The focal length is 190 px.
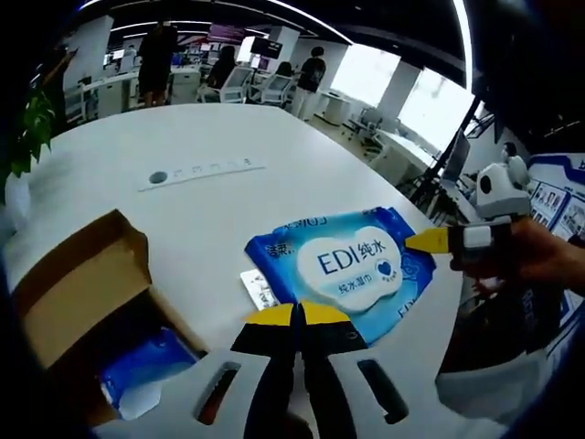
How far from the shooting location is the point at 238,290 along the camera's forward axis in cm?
22.1

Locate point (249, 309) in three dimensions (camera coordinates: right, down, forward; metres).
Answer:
(-0.059, 0.109, 0.208)

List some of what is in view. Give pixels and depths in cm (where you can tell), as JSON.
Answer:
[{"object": "soft blue plastic wipes pack", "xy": [344, 267], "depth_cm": 14.9}, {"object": "shoe box", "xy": [87, 297]}]

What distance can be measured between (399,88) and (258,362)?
5.43 metres

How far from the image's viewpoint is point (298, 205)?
0.38 metres

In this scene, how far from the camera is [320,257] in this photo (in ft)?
0.49

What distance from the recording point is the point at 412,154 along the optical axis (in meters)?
1.71

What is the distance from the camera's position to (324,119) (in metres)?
4.28

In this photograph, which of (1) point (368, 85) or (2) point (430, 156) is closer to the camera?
(2) point (430, 156)

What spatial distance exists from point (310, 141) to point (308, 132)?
0.382 ft

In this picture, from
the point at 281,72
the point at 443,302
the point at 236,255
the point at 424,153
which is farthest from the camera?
the point at 281,72

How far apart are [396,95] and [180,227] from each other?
17.345ft

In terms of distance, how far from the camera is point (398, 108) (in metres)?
3.77

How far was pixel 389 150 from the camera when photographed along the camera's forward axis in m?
2.25

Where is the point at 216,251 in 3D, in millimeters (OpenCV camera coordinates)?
(-115, 47, 248)

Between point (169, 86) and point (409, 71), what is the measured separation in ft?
16.68

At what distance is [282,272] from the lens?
0.13m

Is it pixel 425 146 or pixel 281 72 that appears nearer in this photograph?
pixel 281 72
